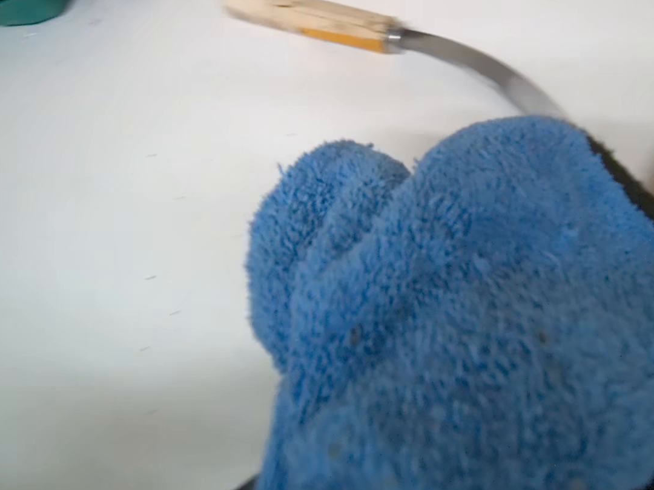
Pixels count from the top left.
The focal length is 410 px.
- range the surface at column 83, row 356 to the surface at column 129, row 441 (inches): 2
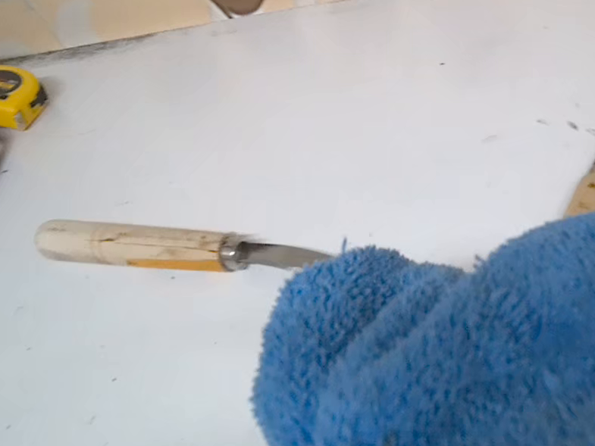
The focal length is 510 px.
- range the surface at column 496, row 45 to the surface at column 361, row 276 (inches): 14
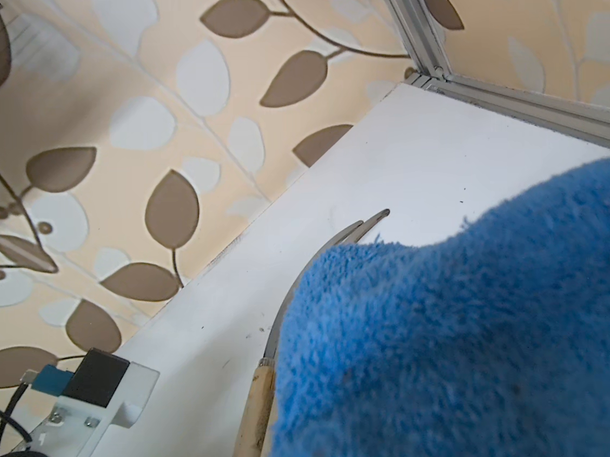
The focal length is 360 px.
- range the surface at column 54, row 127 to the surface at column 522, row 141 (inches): 21
